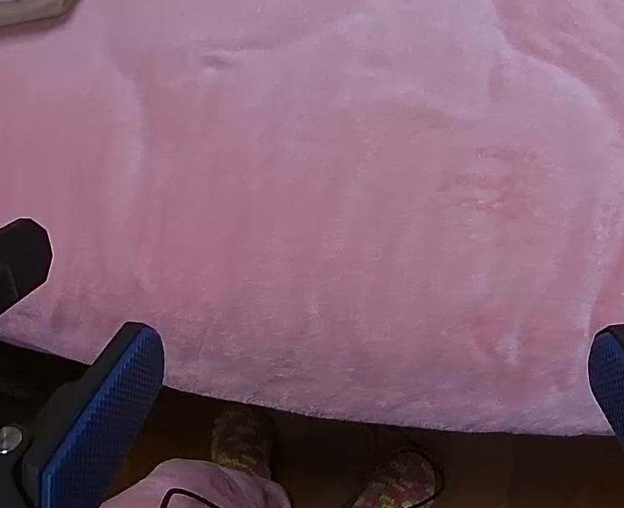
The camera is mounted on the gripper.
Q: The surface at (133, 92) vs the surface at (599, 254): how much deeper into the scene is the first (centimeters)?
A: 11.6 cm
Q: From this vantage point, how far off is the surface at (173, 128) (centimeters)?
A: 53.6 cm
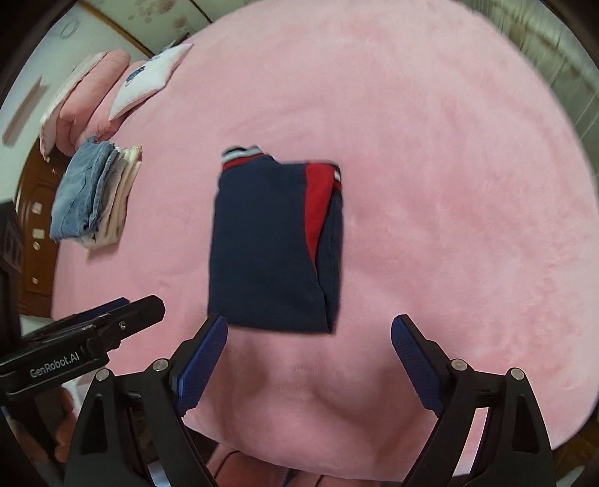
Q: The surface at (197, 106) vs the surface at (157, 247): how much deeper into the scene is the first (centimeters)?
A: 6.3 cm
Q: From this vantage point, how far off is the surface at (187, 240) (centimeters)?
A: 39.6 cm
